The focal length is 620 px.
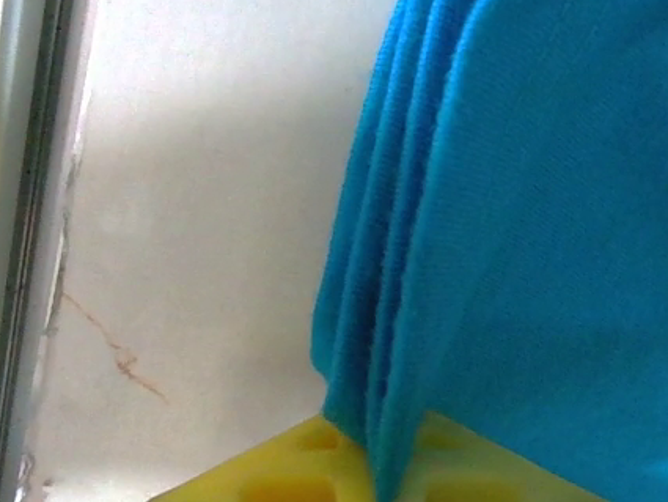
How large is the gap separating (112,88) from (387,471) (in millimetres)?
62

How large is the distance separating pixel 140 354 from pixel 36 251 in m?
0.023

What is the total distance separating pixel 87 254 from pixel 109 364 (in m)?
0.020

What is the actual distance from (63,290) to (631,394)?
0.308ft

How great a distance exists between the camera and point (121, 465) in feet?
0.371

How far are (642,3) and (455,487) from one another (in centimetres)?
6.7

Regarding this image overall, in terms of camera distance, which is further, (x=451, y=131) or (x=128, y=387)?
(x=128, y=387)

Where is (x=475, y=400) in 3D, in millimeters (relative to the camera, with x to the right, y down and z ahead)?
(23, 24, 100)

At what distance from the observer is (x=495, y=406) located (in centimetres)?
10.1

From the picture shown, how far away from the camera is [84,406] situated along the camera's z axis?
0.107m

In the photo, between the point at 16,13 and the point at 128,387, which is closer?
the point at 16,13

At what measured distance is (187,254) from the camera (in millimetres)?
96

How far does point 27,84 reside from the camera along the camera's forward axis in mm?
87

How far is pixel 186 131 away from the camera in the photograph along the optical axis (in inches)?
3.47

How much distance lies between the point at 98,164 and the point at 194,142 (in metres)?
0.014

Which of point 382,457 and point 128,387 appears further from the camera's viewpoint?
point 128,387

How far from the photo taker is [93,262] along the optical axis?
0.316 feet

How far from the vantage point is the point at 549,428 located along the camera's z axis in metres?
0.104

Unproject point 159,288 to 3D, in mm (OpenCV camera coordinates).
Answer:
(-27, 6, 98)

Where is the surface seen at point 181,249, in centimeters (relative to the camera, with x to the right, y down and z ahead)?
(-2.3, 0.0, 9.6)

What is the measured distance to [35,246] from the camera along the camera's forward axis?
0.097 metres
